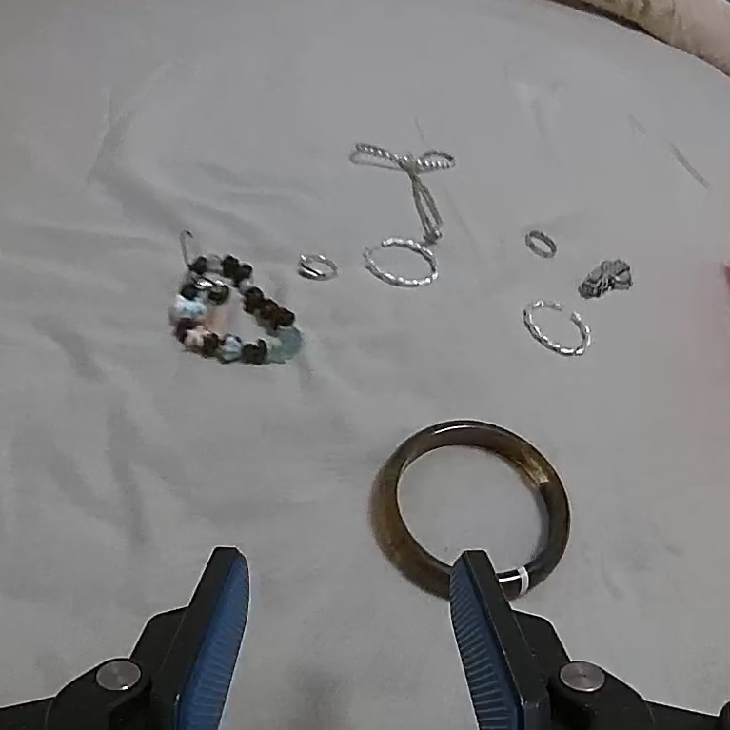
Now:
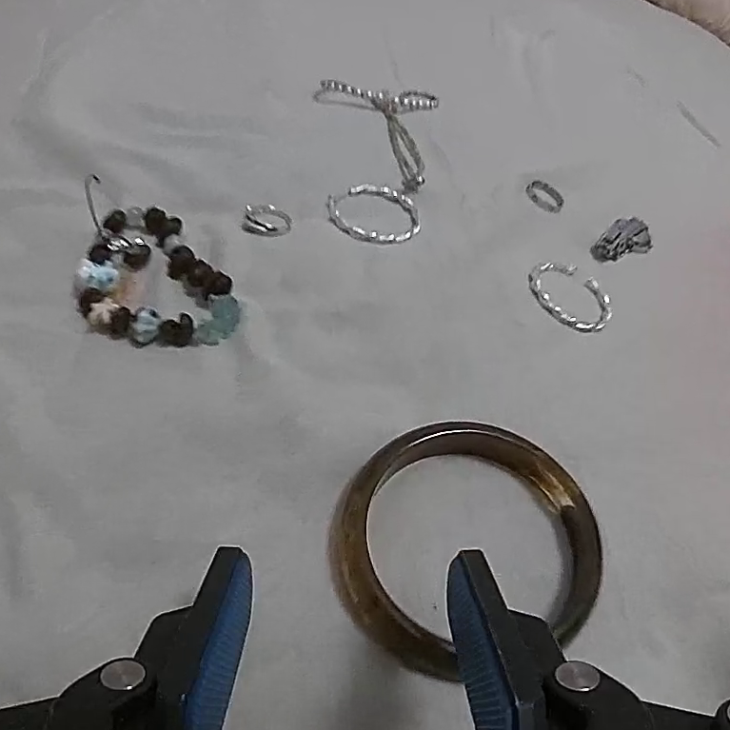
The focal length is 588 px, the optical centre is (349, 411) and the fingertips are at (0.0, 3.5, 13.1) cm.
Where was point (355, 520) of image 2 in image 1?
[389, 489]
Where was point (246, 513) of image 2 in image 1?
[312, 483]
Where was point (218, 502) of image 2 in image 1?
[292, 474]
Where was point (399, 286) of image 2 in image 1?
[421, 320]
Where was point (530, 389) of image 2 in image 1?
[521, 398]
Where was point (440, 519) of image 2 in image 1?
[451, 491]
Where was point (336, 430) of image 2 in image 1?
[375, 425]
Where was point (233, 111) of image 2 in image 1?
[284, 171]
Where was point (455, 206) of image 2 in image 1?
[467, 254]
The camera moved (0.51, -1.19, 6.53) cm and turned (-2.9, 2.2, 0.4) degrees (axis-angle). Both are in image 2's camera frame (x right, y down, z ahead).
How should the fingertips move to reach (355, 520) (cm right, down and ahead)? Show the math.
Match in image 1: (389, 489)
Lens distortion: small
With the camera's turn undone = (389, 489) rotated by (2.9, -2.2, -0.4) degrees = (367, 459)
Disparity in y = 459 − 520 = -61 px
Pixels from centre = 459 − 411 = 48 px
Depth = (focal length × move down − pixels from centre × move ahead) ÷ disparity = (588 × (-1.19) − 48 × 6.53) ÷ (-61) = (-699.72 − 313.44) ÷ (-61) = -1013.16 ÷ (-61) = 16.6 cm
Right of the camera = (x − centre x) × depth ÷ focal length = (355 − 349) × 16.6 ÷ 588 = 0.2 cm
Down from the camera = (y − centre y) × depth ÷ focal length = (520 − 411) × 16.6 ÷ 588 = 3.1 cm
From the fingertips = (right, down, depth) − fingertips = (0.2, 3.1, 16.6) − (0.0, 3.5, 13.1) = (0.2, -0.4, 3.5) cm
Between the fingers? no
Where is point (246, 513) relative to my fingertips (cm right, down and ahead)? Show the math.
Match in image 1: (312, 483)
Lens distortion: small
With the camera's turn undone = (312, 483) rotated by (2.9, -2.2, -0.4) degrees = (290, 453)
Disparity in y = 453 − 513 = -60 px
Pixels from centre = 453 − 411 = 42 px
Depth = (focal length × move down − pixels from centre × move ahead) ÷ disparity = (588 × (-1.19) − 42 × 6.53) ÷ (-60) = (-699.72 − 274.26) ÷ (-60) = -973.98 ÷ (-60) = 16.2 cm
Right of the camera = (x − centre x) × depth ÷ focal length = (246 − 349) × 16.2 ÷ 588 = -2.8 cm
Down from the camera = (y − centre y) × depth ÷ focal length = (513 − 411) × 16.2 ÷ 588 = 2.8 cm
From the fingertips = (right, down, depth) − fingertips = (-2.8, 2.8, 16.2) − (0.0, 3.5, 13.1) = (-2.8, -0.7, 3.1) cm
Between the fingers? no
